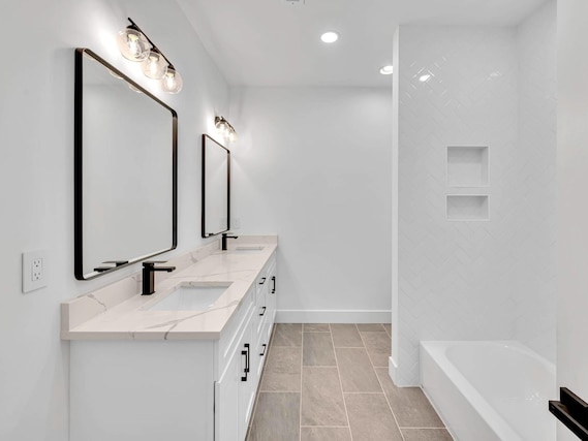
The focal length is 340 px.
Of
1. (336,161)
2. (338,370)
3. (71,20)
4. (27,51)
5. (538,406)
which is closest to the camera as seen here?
(27,51)

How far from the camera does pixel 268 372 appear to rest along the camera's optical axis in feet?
8.89

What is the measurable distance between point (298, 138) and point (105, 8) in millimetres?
2477

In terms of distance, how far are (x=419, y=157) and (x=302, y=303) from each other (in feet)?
6.96

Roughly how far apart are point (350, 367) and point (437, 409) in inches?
30.2

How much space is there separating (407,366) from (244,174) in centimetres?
250

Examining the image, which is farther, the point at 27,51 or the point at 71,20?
the point at 71,20

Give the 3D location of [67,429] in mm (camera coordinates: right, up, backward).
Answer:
(-820, -758, -1268)

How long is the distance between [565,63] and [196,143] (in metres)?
2.52

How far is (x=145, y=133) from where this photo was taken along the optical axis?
186 centimetres

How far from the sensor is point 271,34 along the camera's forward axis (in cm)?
270

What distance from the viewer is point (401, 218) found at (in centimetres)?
250

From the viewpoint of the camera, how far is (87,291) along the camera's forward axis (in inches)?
55.6

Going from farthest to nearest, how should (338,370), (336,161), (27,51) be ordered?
1. (336,161)
2. (338,370)
3. (27,51)

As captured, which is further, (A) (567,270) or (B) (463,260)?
(B) (463,260)

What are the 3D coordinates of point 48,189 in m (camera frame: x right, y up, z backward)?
(-0.84, 0.11, -1.20)

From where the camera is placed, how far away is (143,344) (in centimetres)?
126

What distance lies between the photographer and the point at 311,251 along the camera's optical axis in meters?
3.87

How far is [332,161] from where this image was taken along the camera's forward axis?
12.6 feet

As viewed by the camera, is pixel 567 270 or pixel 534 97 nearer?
pixel 567 270

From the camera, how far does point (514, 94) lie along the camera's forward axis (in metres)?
2.48

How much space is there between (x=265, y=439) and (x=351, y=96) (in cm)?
331

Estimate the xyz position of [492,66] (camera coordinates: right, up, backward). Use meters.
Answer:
(1.45, 1.13, -2.49)
